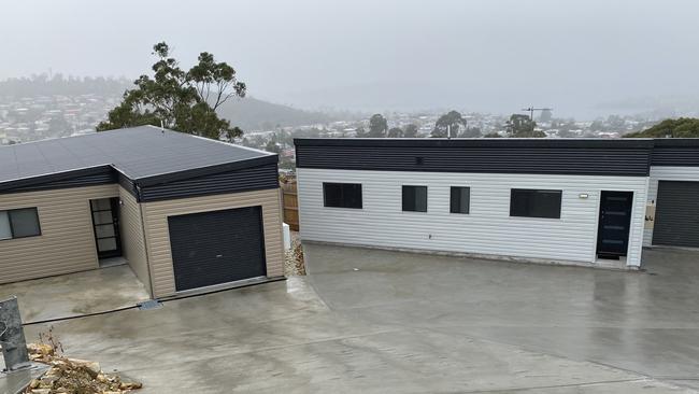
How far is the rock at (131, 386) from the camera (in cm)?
731.6
